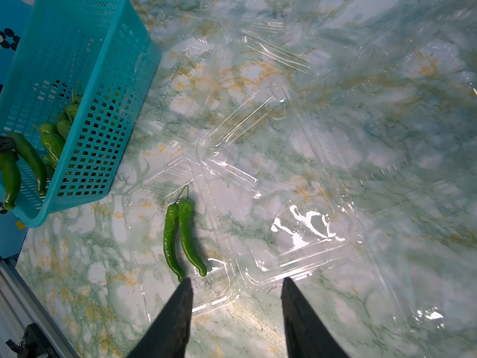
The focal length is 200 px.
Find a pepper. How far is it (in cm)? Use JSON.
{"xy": [6, 158], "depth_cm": 30.0}
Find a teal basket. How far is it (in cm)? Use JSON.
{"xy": [86, 41], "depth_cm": 45.4}
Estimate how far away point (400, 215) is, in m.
0.208
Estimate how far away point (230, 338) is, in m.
0.253
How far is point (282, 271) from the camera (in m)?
0.241
